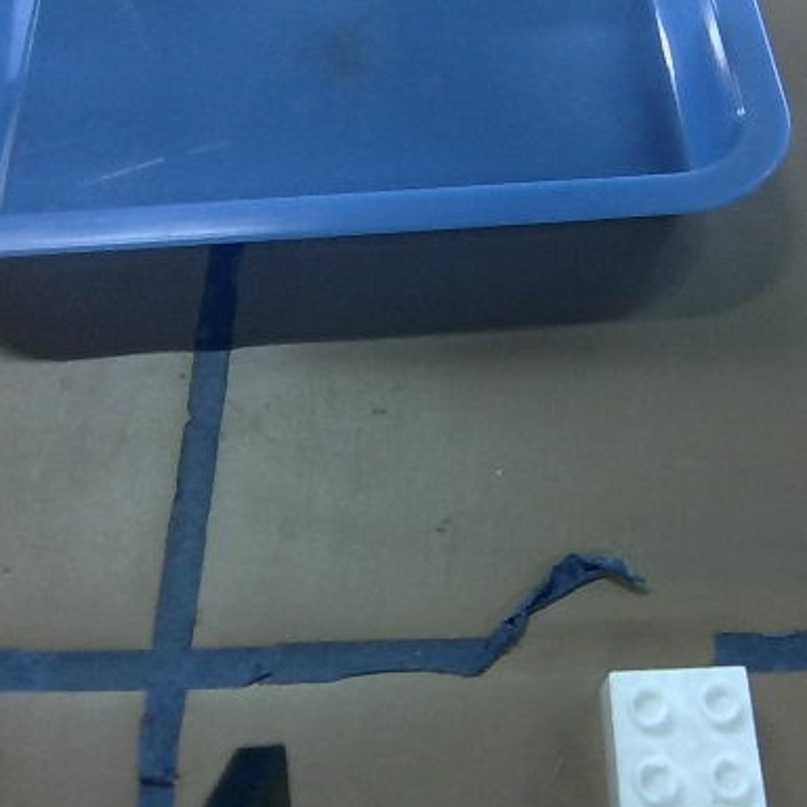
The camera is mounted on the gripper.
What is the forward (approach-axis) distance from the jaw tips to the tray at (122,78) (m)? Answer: 0.19 m.
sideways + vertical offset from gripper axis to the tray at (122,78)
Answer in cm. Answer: 14 cm to the left, 15 cm up.
